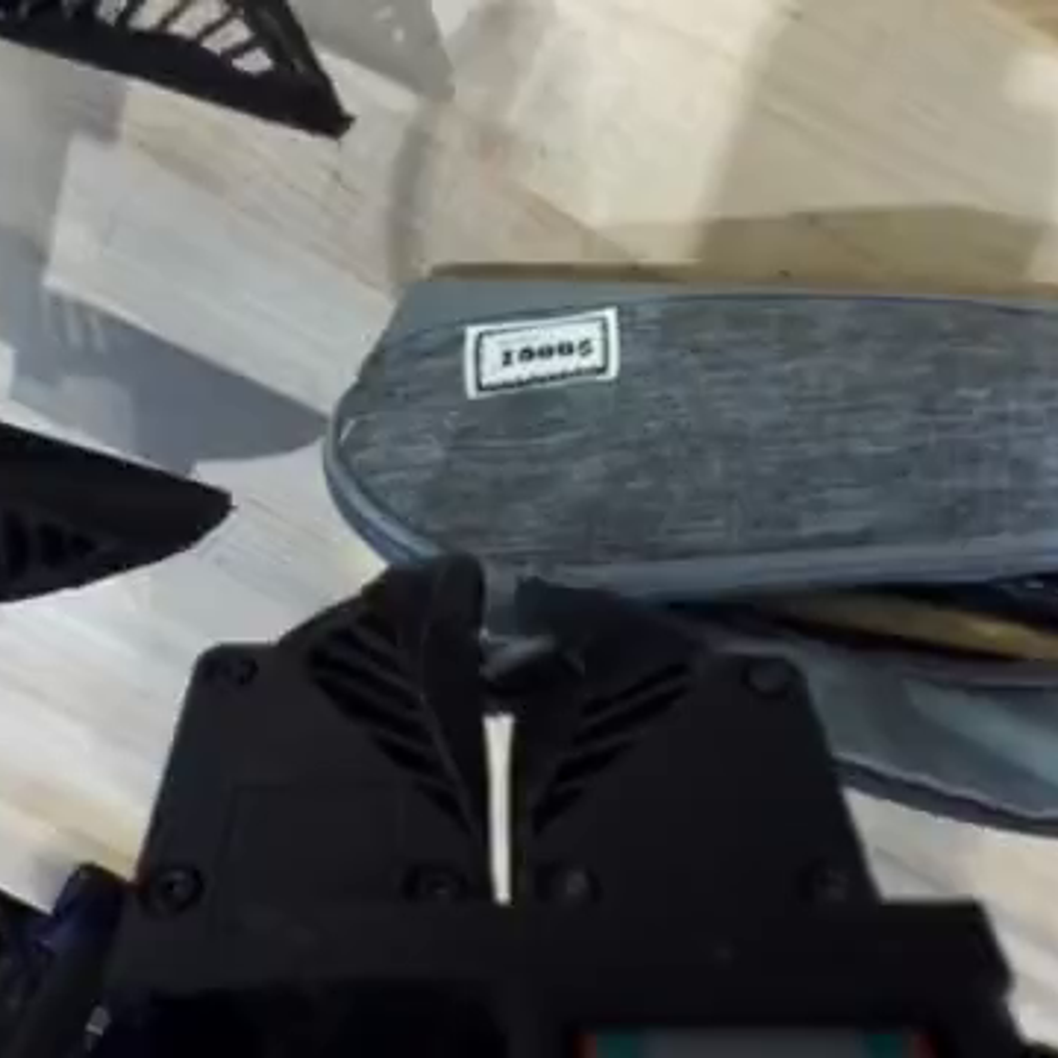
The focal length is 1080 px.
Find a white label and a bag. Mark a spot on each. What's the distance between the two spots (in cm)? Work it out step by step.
White label: at (527, 354), depth ~ 25.4 cm
Bag: at (718, 451), depth ~ 23.2 cm
Gap in the image plane ~ 4.7 cm
Depth gap = 25.4 - 23.2 = 2.2 cm
Distance = sqrt(gap in the image plane**2 + depth gap**2) = sqrt(4.7**2 + 2.2**2) = 5.2 cm
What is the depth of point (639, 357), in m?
0.247
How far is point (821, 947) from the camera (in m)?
0.098
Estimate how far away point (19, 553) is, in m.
0.252
